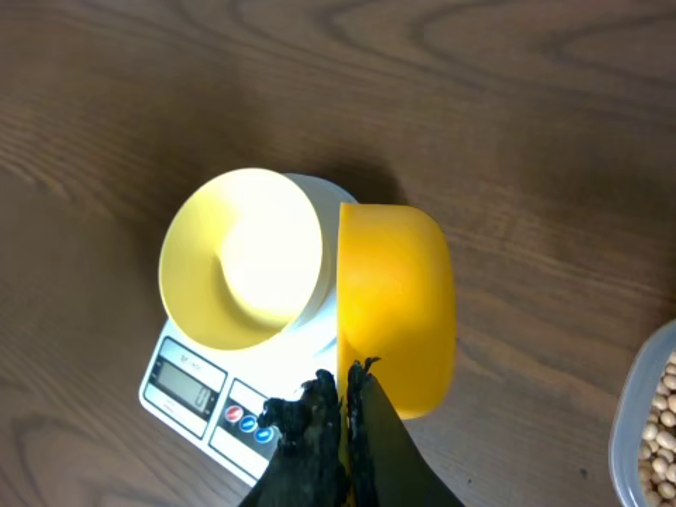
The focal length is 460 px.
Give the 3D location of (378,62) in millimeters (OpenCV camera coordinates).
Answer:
(34, -163, 390)

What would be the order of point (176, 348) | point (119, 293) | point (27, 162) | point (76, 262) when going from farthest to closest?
point (27, 162), point (76, 262), point (119, 293), point (176, 348)

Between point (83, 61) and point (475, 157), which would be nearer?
point (475, 157)

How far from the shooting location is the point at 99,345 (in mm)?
414

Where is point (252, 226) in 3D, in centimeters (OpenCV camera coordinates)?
(-6.2, -2.0, 33.2)

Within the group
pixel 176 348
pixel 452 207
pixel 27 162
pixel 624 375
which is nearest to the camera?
pixel 624 375

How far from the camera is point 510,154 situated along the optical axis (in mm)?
333

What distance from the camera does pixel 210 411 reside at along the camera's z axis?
34.1cm

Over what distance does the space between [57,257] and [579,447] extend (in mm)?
484

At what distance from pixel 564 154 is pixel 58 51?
0.578m

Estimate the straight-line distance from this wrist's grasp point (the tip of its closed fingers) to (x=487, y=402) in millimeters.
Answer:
234

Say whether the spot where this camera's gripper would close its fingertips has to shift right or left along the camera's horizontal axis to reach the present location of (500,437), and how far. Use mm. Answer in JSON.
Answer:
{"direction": "right", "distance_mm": 105}

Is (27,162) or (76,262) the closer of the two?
(76,262)

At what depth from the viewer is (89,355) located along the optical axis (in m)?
0.415

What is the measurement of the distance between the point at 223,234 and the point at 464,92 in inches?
8.49

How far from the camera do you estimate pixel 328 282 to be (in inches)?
11.38

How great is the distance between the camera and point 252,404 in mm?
328

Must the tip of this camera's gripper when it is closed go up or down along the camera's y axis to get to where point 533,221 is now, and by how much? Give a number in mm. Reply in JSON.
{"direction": "up", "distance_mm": 56}

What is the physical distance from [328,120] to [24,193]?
1.193 ft

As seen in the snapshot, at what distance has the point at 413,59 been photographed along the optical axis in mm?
379

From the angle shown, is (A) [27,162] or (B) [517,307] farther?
(A) [27,162]

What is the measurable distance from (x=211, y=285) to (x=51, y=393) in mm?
224

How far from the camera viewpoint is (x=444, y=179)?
34.4 centimetres

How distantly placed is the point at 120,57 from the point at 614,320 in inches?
21.25

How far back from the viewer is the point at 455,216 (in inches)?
13.17

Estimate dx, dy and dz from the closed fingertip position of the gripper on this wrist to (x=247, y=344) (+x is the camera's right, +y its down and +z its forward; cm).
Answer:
(-5.4, 2.2, 18.8)

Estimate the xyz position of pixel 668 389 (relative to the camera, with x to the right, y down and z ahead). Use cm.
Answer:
(16.1, 6.6, 22.4)
